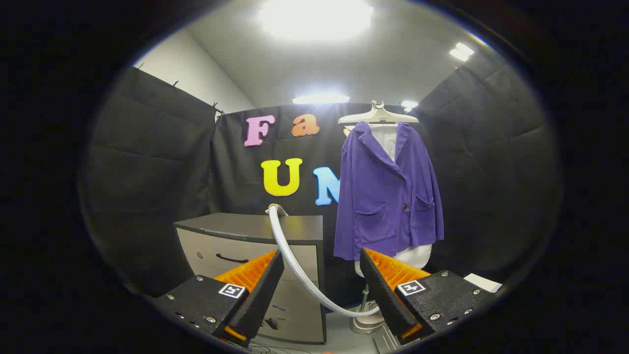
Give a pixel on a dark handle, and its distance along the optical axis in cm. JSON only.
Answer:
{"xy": [231, 258], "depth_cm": 36.9}

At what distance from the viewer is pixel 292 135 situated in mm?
1231

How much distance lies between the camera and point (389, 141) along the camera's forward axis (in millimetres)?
600

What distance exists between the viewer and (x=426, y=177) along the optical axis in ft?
1.752

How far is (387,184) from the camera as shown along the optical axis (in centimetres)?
56.6

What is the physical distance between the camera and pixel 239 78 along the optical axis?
179.2cm

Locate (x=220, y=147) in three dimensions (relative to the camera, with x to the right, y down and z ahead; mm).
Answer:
(-791, -334, 1092)

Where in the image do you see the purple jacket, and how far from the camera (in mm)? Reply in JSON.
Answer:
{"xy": [385, 197], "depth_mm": 560}

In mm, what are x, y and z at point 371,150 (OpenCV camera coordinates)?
(196, -143, 569)

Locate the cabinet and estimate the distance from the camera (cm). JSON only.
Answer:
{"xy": [255, 246], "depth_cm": 36.4}

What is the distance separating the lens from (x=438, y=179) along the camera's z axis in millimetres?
934

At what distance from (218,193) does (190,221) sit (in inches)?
26.23

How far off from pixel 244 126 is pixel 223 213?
90.7cm

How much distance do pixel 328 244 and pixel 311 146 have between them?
33.18 inches

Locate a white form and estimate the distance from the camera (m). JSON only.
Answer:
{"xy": [415, 255], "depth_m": 0.477}

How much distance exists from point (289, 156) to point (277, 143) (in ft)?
0.530

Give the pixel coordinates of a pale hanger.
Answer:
(379, 116)

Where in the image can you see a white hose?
[292,261]

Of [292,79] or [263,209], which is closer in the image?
[263,209]

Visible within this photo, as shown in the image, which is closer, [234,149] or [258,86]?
[234,149]

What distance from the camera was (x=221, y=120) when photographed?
115.4 centimetres

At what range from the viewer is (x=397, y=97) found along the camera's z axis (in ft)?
8.570

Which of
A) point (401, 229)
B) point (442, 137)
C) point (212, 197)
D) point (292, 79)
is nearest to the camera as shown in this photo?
point (401, 229)
